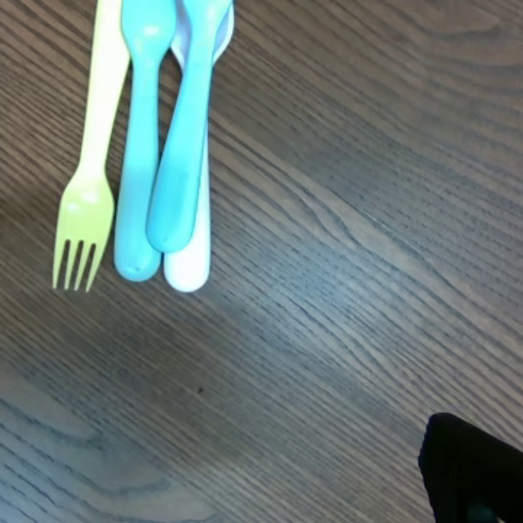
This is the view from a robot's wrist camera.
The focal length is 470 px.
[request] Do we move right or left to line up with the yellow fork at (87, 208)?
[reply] Left.
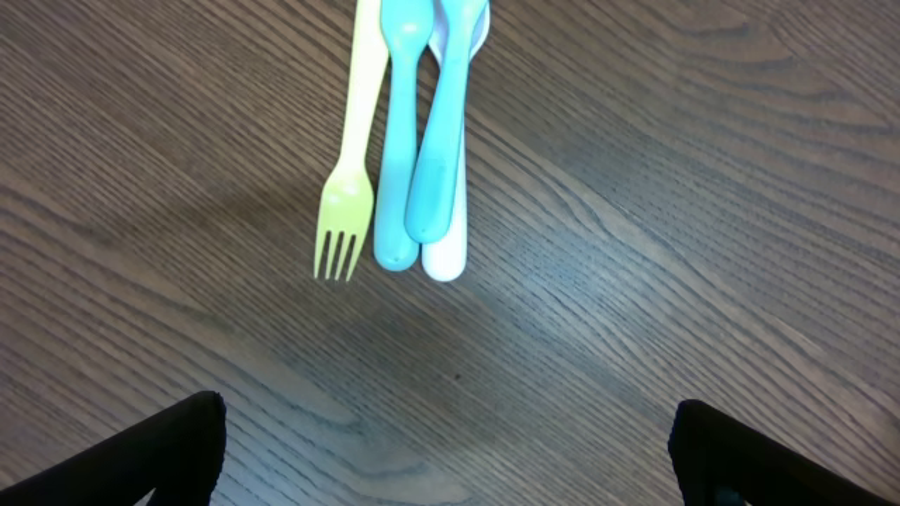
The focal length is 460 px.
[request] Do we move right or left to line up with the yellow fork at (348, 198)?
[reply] Left.
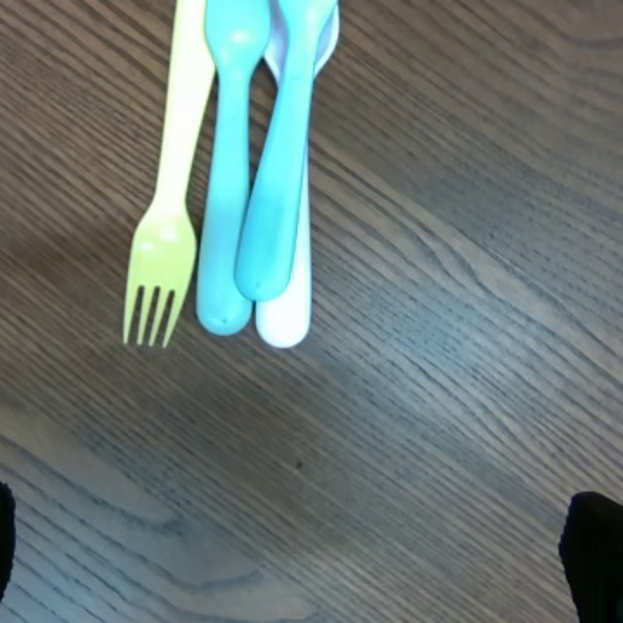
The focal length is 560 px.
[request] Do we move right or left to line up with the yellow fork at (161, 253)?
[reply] Left.
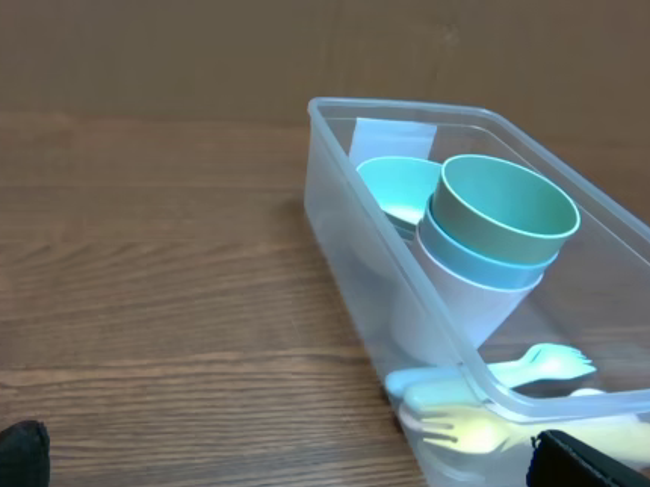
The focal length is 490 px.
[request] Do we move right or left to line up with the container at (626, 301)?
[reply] Right.
